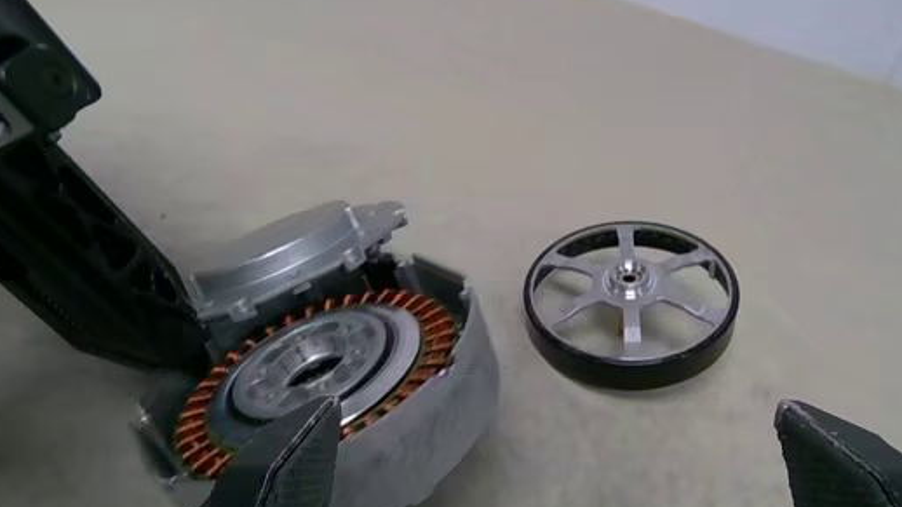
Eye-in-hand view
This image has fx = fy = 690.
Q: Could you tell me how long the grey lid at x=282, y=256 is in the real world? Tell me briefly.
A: Somewhere around 2.6 in.
